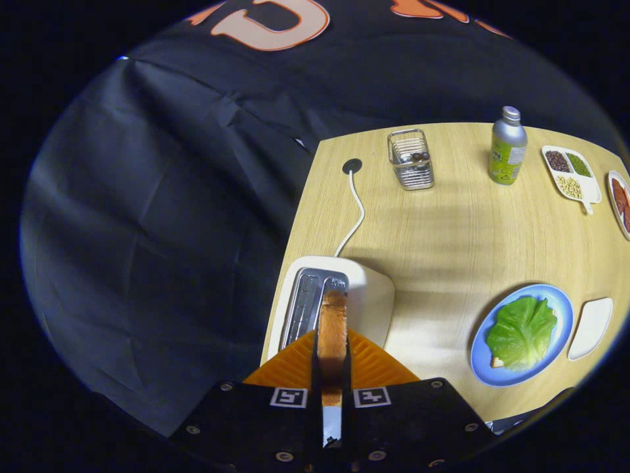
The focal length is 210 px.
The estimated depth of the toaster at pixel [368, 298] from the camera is 23 cm.
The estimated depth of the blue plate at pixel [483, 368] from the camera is 19 cm.
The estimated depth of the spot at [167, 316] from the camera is 49 cm.
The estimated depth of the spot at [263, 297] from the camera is 79 cm.
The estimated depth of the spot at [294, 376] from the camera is 8 cm.
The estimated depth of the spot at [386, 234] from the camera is 41 cm.
